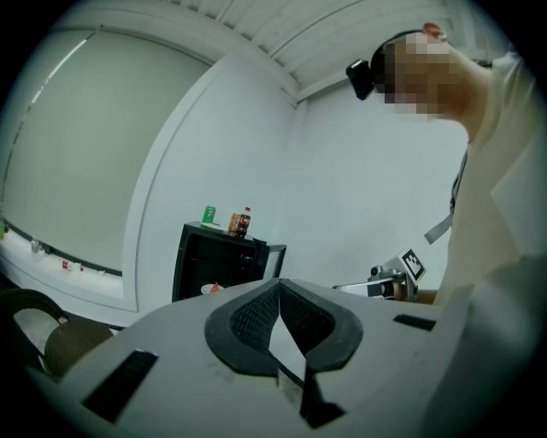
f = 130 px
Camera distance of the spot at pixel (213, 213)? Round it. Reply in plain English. The camera sees the spot at pixel (213, 213) at a depth of 75cm.
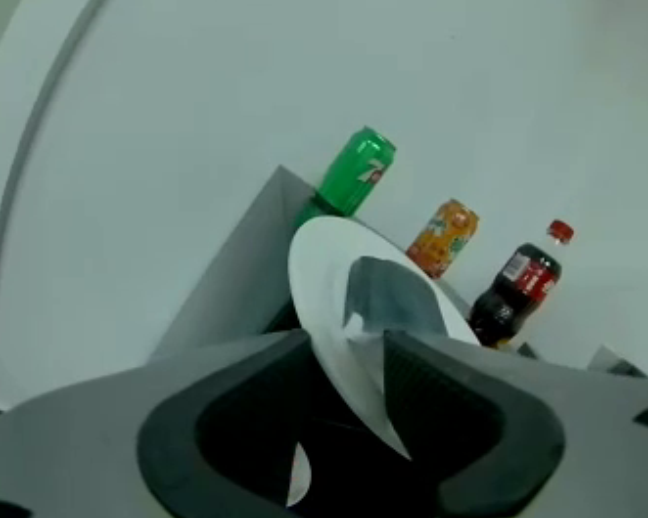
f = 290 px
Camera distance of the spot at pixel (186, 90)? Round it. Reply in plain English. The camera sees the spot at pixel (186, 90) at a depth of 35cm.
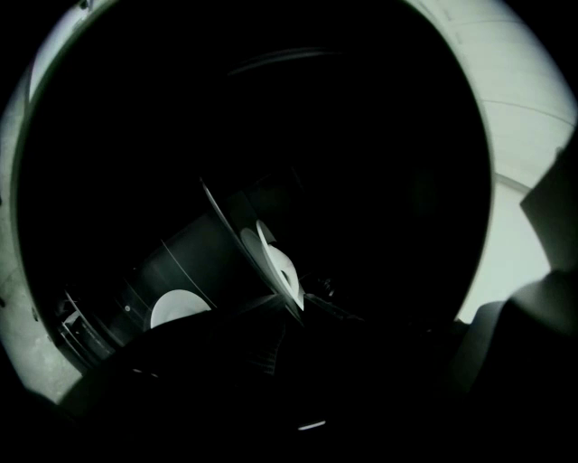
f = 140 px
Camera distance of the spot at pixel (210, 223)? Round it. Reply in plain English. The camera sees the spot at pixel (210, 223) at a depth of 26cm.
